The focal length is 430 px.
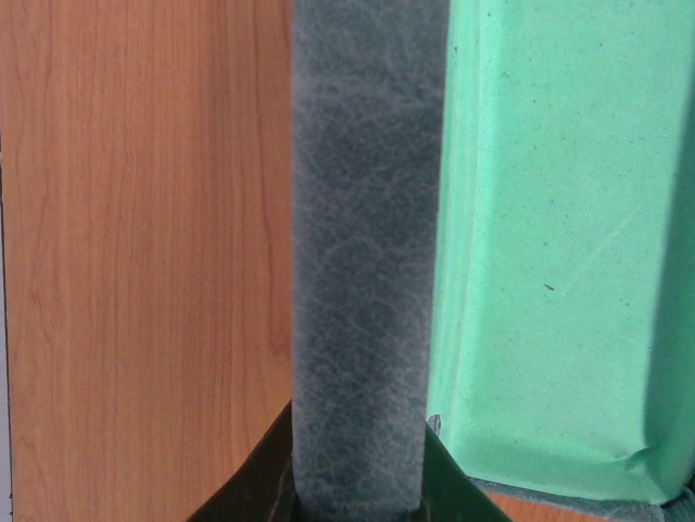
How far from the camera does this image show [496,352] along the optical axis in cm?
12.4

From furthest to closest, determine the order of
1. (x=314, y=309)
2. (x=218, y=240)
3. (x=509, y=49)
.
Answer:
1. (x=218, y=240)
2. (x=509, y=49)
3. (x=314, y=309)

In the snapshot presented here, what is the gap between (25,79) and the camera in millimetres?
220

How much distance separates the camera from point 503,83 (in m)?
0.12

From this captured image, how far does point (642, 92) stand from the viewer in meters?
0.10

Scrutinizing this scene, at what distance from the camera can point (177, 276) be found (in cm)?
19.9

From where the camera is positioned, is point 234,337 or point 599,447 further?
point 234,337

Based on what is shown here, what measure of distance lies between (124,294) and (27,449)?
15.5cm

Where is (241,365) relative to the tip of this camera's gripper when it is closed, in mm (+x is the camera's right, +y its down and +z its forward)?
(-48, 12, 97)

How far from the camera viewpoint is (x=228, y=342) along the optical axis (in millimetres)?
193

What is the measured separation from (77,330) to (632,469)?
25.9 cm

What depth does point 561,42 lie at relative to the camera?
109 mm

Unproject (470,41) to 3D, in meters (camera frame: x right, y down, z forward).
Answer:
(0.034, -0.059, 0.113)

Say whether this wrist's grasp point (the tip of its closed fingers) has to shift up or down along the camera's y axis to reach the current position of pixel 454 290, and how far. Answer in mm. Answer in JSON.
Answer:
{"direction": "up", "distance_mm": 26}

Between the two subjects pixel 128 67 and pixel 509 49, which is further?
pixel 128 67

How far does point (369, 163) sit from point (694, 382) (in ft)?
0.42

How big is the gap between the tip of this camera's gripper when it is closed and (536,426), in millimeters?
64

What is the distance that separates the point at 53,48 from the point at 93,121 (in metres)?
0.04

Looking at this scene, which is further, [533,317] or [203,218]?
[203,218]

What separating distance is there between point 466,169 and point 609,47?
4.5 centimetres

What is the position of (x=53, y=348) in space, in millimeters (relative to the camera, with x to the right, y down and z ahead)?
(-170, 51, 247)

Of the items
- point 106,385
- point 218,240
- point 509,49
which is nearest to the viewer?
point 509,49

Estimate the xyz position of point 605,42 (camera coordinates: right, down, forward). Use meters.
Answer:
(0.066, -0.055, 0.106)

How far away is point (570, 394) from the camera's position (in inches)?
4.69

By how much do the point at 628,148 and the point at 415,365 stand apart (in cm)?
9.7

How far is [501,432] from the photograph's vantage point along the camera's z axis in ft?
0.42

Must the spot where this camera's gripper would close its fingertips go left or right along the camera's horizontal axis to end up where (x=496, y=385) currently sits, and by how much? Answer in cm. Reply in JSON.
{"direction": "right", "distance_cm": 4.4}
